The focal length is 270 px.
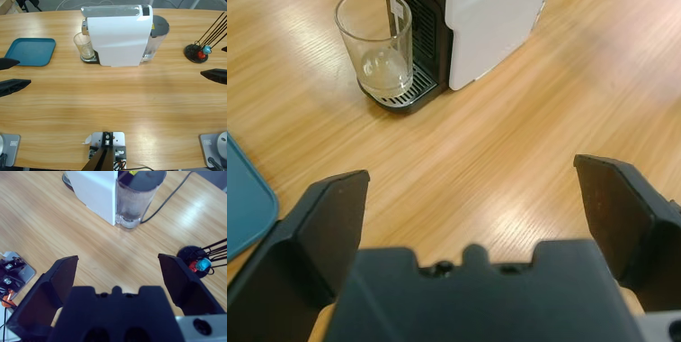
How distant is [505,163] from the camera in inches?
13.70

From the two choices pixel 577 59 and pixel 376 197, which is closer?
pixel 376 197

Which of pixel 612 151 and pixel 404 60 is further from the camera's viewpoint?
pixel 612 151

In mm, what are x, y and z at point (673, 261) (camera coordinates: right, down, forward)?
(59, 24, 67)

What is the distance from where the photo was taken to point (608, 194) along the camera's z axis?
0.303 ft

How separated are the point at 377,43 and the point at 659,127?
16.61 inches

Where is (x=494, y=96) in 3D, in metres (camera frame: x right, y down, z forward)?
(0.059, -0.108, 0.393)

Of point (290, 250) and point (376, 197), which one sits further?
point (376, 197)

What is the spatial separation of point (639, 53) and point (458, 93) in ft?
1.147

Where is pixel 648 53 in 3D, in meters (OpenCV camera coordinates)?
(0.349, -0.210, 0.476)

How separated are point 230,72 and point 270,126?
0.099 m

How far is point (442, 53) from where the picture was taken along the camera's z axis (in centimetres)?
31.5

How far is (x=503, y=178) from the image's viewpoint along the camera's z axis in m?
0.339

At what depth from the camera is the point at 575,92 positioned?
416 millimetres

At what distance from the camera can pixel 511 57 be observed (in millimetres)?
430

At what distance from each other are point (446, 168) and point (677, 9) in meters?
0.623

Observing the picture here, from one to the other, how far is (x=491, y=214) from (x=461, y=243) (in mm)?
50

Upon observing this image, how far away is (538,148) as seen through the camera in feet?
1.195

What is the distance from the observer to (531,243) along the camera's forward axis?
308 mm

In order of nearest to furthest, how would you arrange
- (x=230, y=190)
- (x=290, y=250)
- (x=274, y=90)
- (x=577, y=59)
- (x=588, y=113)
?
(x=290, y=250) < (x=230, y=190) < (x=274, y=90) < (x=588, y=113) < (x=577, y=59)

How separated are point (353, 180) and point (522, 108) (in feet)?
1.078

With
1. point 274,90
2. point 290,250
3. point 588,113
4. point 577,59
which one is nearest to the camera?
point 290,250

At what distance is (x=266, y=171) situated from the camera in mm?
308
